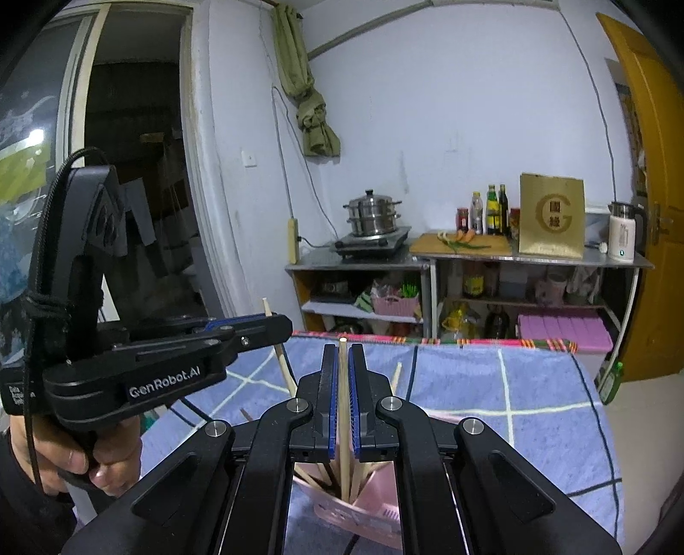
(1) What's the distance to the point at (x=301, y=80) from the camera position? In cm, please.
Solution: roughly 114.6 cm
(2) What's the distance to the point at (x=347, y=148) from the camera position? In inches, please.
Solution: roughly 57.6 in
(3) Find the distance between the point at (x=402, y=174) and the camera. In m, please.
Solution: roughly 1.378 m
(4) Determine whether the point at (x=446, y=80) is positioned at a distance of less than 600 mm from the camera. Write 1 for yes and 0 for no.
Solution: 0
